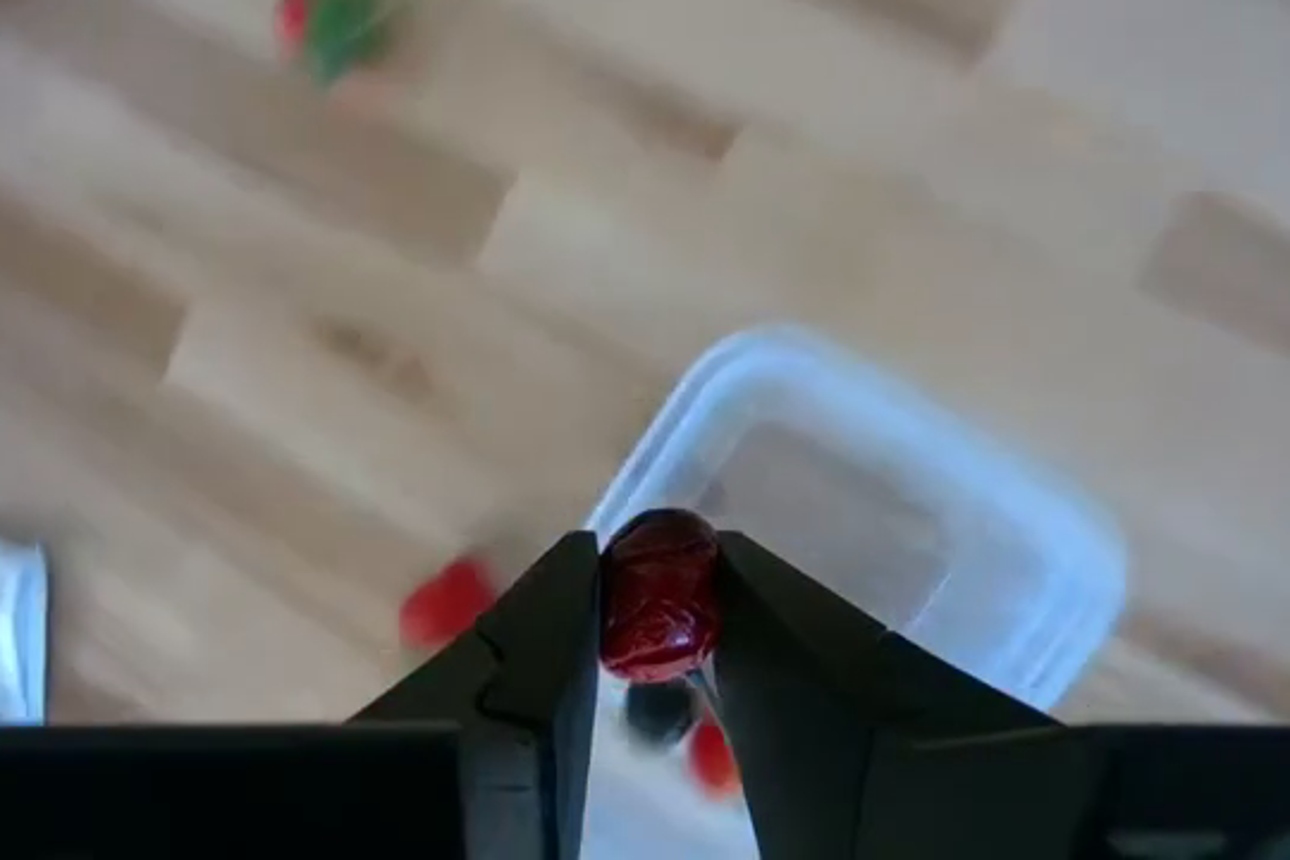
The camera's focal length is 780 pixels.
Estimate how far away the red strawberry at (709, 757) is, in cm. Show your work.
Real size ≈ 2.7 cm
Endpoints: (697, 728), (726, 797)
Size in pixels = √((726 − 697)² + (797 − 728)²) = 75 px
Depth = focal length × real size / size in pixels = 780 × 2.7 / 75 = 28.1 cm
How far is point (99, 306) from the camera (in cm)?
31.3
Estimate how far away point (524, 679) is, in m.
0.06
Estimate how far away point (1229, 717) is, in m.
0.23
